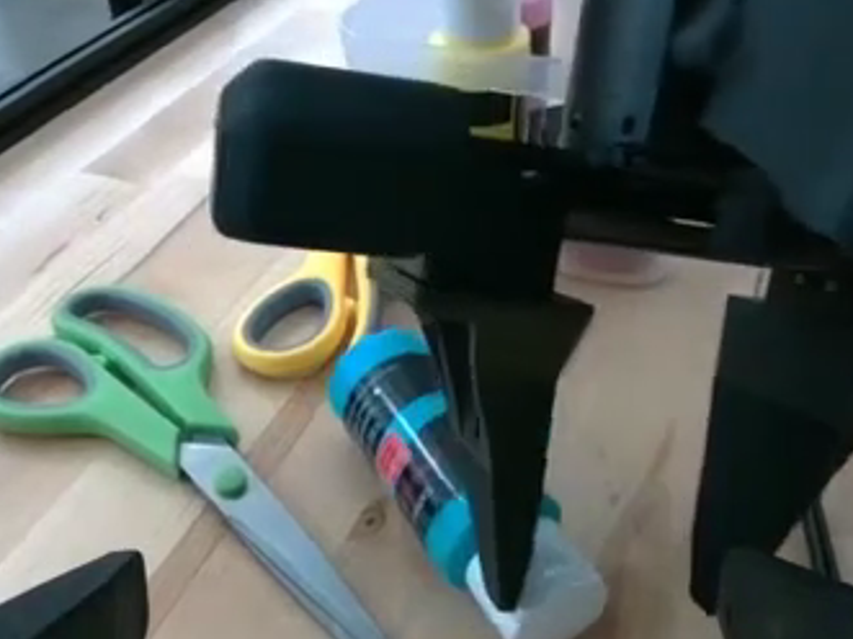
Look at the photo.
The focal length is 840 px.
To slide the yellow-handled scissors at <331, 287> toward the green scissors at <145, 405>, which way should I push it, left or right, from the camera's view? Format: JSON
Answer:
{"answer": "left"}
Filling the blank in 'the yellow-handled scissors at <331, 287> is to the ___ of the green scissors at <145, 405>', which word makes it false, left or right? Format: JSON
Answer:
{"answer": "left"}
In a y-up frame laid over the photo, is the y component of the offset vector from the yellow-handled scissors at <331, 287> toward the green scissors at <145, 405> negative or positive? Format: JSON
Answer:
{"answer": "negative"}
